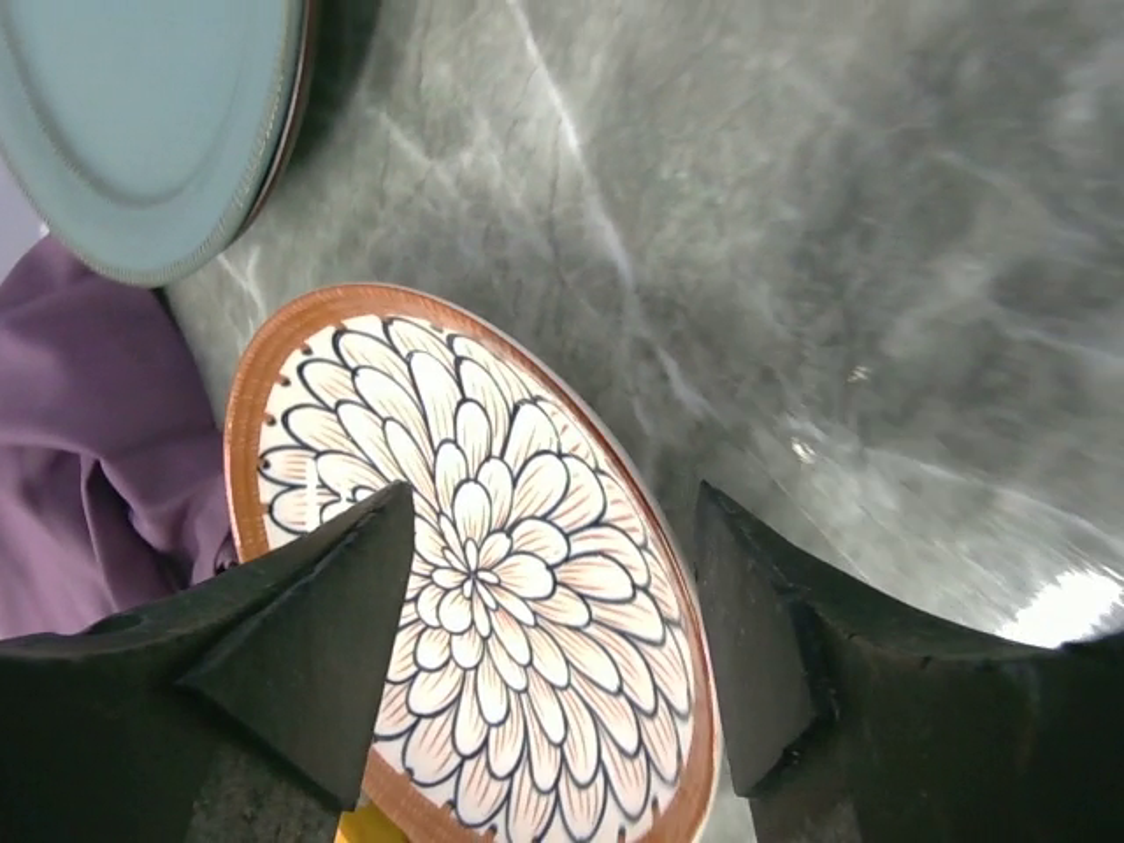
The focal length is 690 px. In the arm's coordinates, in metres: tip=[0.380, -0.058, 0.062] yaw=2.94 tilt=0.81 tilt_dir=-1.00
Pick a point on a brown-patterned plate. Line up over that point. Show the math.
Brown-patterned plate: pixel (548, 712)
Going straight down, the gripper lands at: (666, 438)
Gap right in the image ≈ -0.030 m
Gap up in the image ≈ -0.097 m
Image right, in the arm's axes = (cos(yaw), sin(yaw)) = (cos(2.94), sin(2.94)) = (-0.980, 0.200)
Image up, in the arm's axes = (-sin(yaw), cos(yaw)) = (-0.200, -0.980)
Move = gap right · image right + gap up · image up = -0.030 · (-0.980, 0.200) + (-0.097) · (-0.200, -0.980) = (0.049, 0.089) m
Goal = tip + move = (0.380, -0.058) + (0.049, 0.089) = (0.429, 0.031) m
Length of the move = √(0.049² + 0.089²) = 0.102 m
Lined up before the move (within 0.02 m)? 0.102 ≥ 0.02, so no
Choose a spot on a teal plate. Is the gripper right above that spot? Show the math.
Teal plate: pixel (146, 109)
Going straight down, the gripper lands at: (666, 438)
Gap right in the image ≈ -0.208 m
Gap up in the image ≈ 0.092 m
Image right, in the arm's axes = (cos(yaw), sin(yaw)) = (cos(2.94), sin(2.94)) = (-0.980, 0.200)
Image up, in the arm's axes = (-sin(yaw), cos(yaw)) = (-0.200, -0.980)
Move = gap right · image right + gap up · image up = -0.208 · (-0.980, 0.200) + 0.092 · (-0.200, -0.980) = (0.185, -0.132) m
Goal = tip + move = (0.380, -0.058) + (0.185, -0.132) = (0.565, -0.190) m
Length of the move = √(0.185² + (-0.132)²) = 0.227 m
Lined up (within 0.02 m)? 0.227 ≥ 0.02, so no
